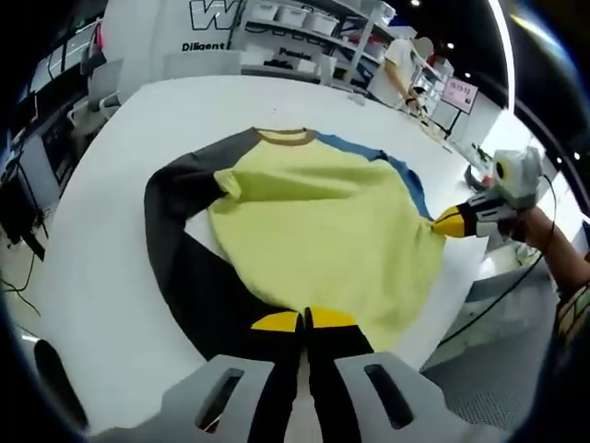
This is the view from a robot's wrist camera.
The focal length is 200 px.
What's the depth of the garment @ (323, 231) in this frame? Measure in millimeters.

I'd say 177 mm.

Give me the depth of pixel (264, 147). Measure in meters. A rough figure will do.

It's roughly 0.25 m from the lens.

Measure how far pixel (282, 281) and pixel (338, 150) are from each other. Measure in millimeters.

About 237 mm.

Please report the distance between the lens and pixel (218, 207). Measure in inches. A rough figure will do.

Pixel (218, 207) sits about 6 in away.

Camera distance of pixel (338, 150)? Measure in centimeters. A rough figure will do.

That's 29 cm.

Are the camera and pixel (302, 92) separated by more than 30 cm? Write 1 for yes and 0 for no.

1

